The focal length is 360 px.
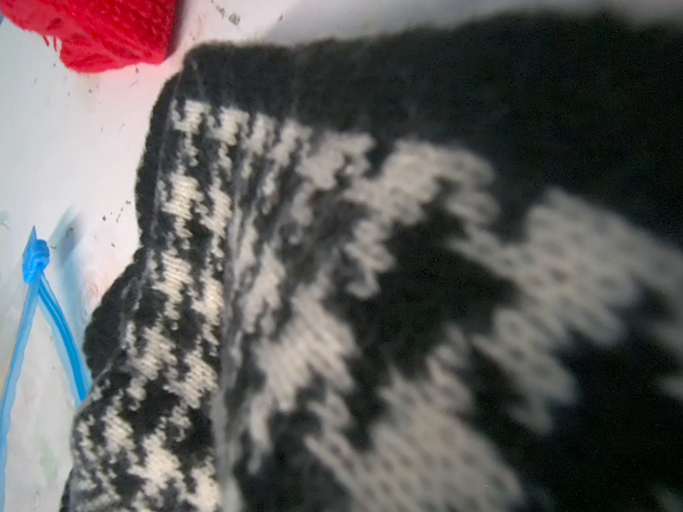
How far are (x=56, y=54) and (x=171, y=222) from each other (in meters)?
0.255

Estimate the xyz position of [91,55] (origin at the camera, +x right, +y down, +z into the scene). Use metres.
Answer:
(-0.147, -0.109, 0.214)

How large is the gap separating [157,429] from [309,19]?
14.7cm

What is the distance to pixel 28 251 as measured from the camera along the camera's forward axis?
0.734 ft

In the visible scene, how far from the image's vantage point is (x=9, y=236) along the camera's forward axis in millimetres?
285

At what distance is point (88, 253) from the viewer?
0.216 metres

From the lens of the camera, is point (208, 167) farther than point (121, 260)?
No

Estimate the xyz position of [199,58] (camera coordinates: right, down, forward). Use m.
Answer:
(-0.042, -0.053, 0.108)

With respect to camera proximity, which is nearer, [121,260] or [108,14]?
[108,14]

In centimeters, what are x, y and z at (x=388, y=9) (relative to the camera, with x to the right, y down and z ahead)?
(1.5, -7.7, 13.0)

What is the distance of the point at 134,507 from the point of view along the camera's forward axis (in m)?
0.102

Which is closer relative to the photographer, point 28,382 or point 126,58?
point 126,58

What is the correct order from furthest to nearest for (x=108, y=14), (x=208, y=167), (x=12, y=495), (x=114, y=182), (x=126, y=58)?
(x=12, y=495) → (x=114, y=182) → (x=126, y=58) → (x=108, y=14) → (x=208, y=167)

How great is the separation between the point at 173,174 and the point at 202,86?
0.025 meters

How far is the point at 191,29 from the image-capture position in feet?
0.606

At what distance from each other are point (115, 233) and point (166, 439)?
144mm

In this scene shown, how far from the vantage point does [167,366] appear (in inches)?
4.32

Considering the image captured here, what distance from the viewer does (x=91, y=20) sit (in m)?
0.164

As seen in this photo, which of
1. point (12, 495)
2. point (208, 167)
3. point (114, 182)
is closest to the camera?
point (208, 167)

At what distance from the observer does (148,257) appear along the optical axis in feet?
0.376

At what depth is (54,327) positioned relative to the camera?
231 mm

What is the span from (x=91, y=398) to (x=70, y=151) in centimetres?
19.4

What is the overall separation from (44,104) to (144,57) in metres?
0.151
